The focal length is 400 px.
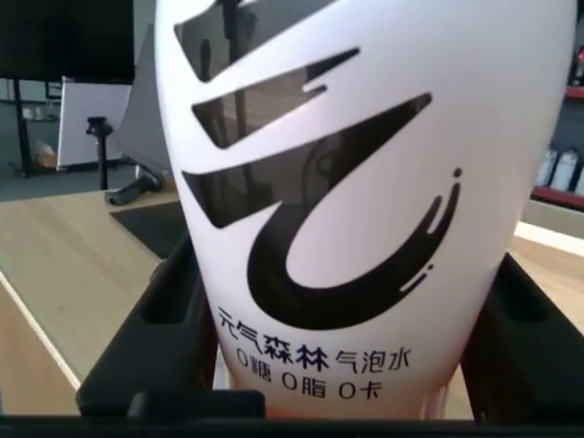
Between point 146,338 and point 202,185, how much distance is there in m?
0.032

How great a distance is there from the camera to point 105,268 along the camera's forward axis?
62.3cm

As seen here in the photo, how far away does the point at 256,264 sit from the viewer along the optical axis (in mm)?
65

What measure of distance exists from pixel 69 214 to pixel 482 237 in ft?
2.891

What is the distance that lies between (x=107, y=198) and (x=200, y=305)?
90.0 centimetres

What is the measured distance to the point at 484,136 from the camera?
0.176 ft

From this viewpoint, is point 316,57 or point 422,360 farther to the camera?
point 422,360

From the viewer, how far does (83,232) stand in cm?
73.4

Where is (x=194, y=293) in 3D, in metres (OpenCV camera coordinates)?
(-0.021, 0.016, 0.086)

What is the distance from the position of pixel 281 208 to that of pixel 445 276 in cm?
3.0

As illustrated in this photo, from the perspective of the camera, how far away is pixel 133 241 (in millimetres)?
720

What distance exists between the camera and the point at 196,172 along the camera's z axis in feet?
0.207

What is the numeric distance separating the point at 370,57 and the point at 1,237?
0.813 metres

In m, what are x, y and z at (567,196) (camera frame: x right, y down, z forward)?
(1.161, -0.095, 1.613)

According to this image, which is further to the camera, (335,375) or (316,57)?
(335,375)

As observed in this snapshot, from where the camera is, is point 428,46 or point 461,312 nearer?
point 428,46

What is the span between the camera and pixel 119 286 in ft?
1.901

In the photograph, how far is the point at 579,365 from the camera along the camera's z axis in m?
0.066

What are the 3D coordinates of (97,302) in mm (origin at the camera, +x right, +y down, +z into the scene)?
(-261, 113, 540)

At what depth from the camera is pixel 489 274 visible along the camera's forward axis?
7.1 cm

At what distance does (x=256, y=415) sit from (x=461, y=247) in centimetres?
4.1
